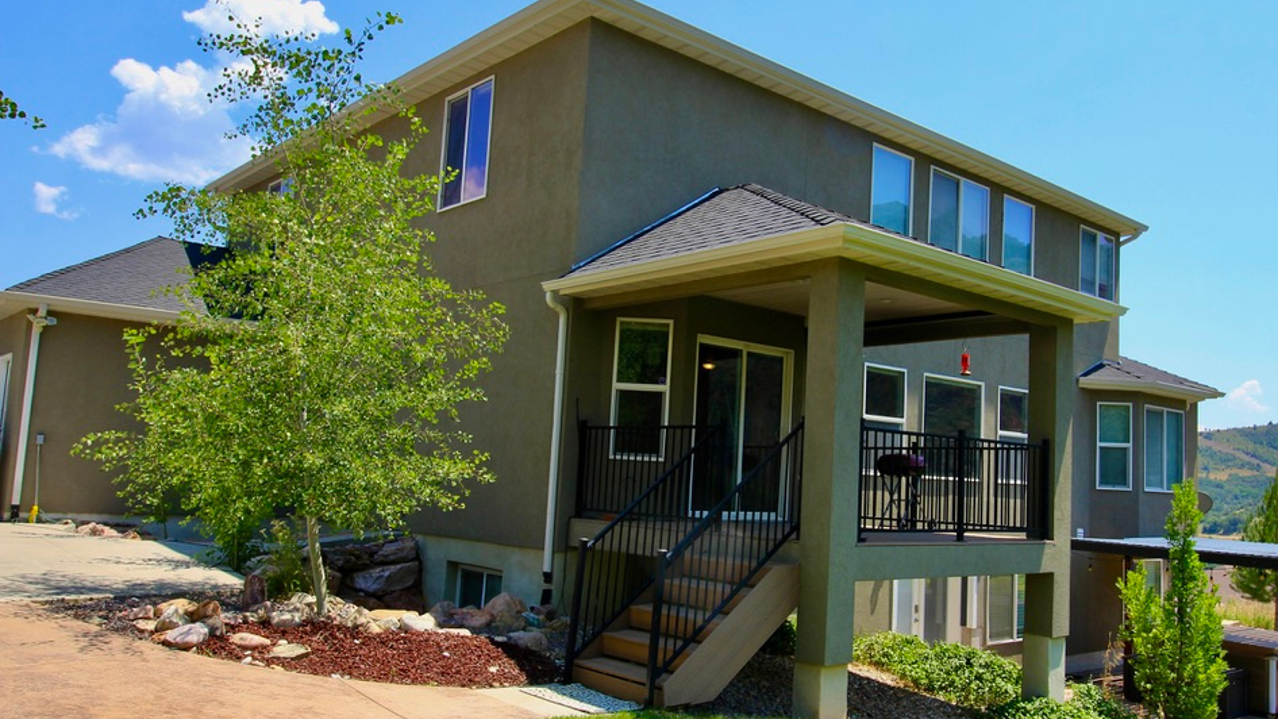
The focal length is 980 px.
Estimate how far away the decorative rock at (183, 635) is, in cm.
767.2
